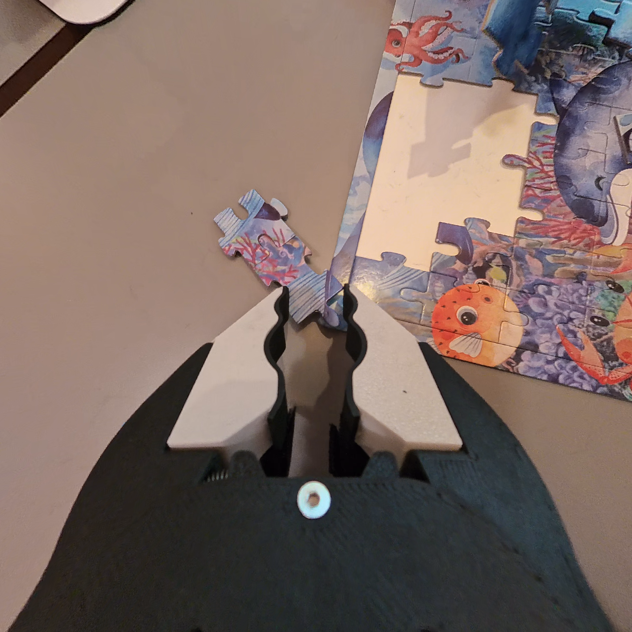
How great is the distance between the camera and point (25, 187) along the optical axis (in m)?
0.183

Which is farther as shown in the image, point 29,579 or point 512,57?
point 29,579

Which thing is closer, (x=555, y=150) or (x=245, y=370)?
(x=245, y=370)

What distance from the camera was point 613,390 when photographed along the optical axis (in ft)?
0.500

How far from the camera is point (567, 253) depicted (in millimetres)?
165

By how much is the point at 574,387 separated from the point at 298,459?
16.6 cm

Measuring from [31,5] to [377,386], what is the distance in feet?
1.225

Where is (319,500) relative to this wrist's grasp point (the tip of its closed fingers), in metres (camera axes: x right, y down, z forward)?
(0.001, 0.051, -0.101)

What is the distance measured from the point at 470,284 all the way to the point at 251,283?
137 mm

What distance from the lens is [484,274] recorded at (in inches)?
6.49

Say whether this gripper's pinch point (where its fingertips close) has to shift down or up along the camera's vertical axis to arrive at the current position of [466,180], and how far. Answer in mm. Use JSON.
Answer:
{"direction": "up", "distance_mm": 73}

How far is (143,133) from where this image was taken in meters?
0.186

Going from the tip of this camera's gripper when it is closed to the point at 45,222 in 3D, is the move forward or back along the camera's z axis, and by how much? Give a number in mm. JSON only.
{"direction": "forward", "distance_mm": 28}

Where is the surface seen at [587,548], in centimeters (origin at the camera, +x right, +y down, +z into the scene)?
(14.6, 12.5, 14.2)

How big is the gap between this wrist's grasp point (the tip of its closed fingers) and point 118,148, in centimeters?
17.5

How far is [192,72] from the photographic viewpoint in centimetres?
19.1

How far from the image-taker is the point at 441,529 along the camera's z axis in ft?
0.149

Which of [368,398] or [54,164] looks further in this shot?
[54,164]

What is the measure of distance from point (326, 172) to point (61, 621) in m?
0.202

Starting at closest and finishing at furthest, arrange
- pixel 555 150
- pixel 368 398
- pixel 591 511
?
1. pixel 368 398
2. pixel 591 511
3. pixel 555 150

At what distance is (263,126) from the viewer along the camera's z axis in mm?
184

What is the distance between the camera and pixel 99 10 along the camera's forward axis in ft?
0.646

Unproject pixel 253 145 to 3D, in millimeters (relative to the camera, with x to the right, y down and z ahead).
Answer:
(-43, -117, 182)

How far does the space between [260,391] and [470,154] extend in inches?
7.95

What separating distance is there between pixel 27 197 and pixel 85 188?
41 millimetres

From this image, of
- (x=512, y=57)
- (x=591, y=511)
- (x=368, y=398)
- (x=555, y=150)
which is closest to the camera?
(x=368, y=398)

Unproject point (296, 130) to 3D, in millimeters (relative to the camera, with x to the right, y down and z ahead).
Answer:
(-13, -128, 183)
